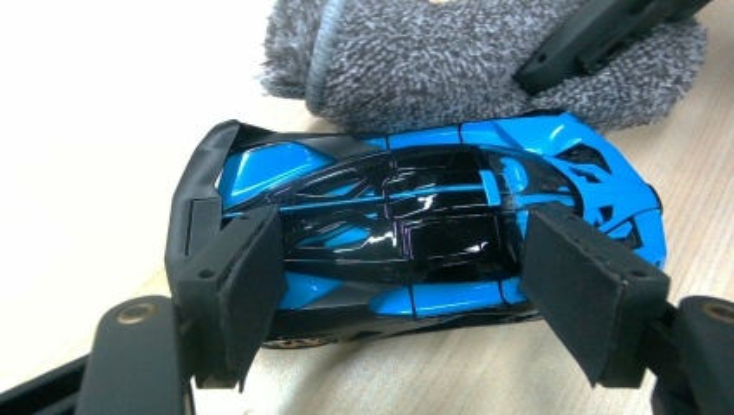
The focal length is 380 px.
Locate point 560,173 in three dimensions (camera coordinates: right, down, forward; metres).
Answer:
(0.061, -0.011, 0.119)

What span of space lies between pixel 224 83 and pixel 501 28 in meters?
0.121

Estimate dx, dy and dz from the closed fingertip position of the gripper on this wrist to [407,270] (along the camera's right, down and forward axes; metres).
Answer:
(0.002, 0.010, -0.007)

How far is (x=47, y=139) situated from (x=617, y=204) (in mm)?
216

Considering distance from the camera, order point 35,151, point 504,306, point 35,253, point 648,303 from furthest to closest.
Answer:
point 35,151 → point 35,253 → point 504,306 → point 648,303

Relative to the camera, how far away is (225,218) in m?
0.097

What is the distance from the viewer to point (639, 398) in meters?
0.102

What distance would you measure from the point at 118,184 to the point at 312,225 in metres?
0.093

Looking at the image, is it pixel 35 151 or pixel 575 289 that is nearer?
pixel 575 289

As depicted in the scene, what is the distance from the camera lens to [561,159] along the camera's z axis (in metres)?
0.122

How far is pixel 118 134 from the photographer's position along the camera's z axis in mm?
160

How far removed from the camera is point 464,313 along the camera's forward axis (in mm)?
108

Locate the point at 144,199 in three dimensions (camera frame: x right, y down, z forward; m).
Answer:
(-0.087, -0.003, 0.146)

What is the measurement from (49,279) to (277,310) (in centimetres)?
9.8

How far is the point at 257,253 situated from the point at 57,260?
4.28 inches

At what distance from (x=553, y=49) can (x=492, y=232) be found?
0.062 meters

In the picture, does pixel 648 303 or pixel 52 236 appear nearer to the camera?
pixel 648 303

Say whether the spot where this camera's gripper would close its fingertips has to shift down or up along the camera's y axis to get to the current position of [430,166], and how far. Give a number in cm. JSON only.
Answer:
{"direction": "up", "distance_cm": 2.0}

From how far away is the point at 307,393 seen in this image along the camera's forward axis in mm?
114

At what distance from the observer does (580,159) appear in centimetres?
12.3

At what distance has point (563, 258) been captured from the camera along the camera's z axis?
7.6 cm

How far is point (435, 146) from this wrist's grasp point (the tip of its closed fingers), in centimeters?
3.2

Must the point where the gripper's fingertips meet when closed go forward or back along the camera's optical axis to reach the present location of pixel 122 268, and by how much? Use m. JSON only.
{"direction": "forward", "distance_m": 0.019}

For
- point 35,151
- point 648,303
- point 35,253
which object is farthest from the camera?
point 35,151

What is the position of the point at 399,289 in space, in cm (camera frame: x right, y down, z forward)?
(0.9, 2.3, 10.6)

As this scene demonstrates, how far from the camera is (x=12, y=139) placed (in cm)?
16.0

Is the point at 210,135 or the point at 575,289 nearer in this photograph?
the point at 575,289
